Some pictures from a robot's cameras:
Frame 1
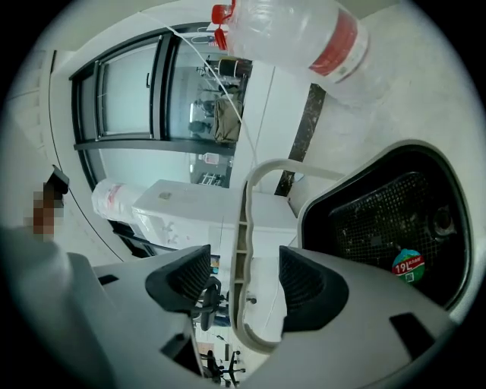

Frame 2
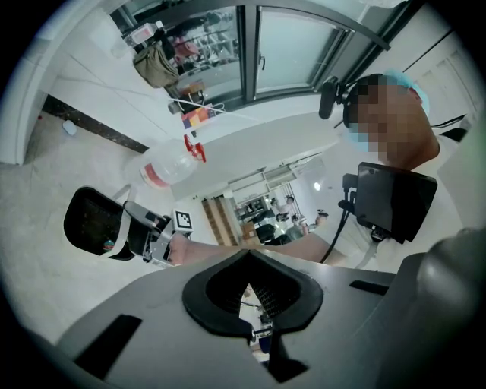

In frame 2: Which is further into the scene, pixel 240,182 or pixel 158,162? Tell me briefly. Pixel 240,182 is further away.
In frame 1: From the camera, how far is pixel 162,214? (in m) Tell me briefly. Roughly 0.422 m.
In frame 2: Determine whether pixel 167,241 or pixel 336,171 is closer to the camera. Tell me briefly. That would be pixel 167,241.
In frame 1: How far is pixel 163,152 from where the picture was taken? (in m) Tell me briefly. It's roughly 0.840 m from the lens.
